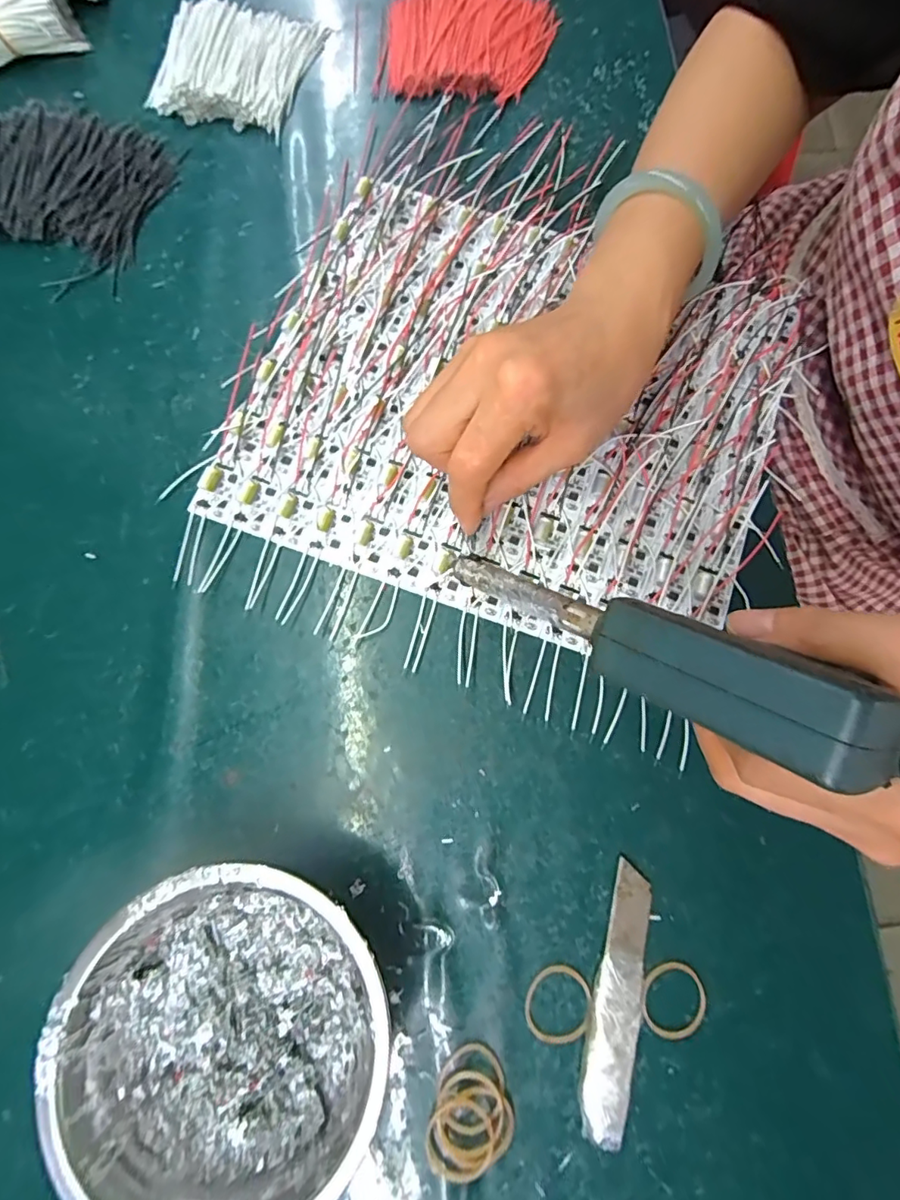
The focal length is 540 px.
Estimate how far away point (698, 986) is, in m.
0.241
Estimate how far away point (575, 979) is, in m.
0.239
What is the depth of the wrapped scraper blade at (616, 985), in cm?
24.1
